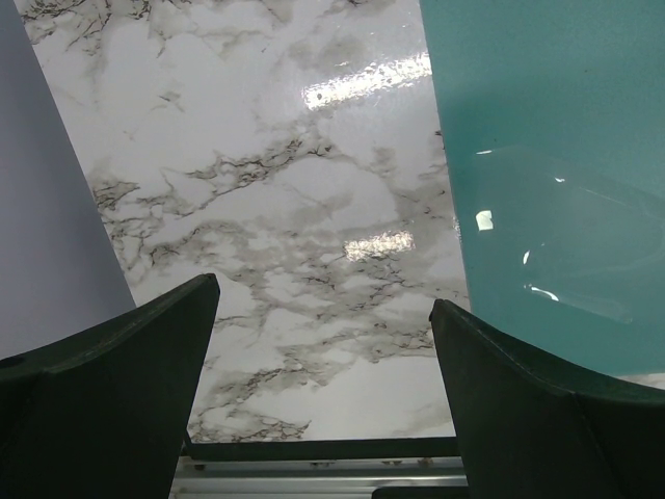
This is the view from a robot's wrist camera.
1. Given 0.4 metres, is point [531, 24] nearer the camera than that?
yes
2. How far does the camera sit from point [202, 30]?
0.242 metres
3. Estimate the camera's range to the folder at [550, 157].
0.227 metres
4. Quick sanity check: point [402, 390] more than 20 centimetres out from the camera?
yes
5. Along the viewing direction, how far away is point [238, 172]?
0.268 metres
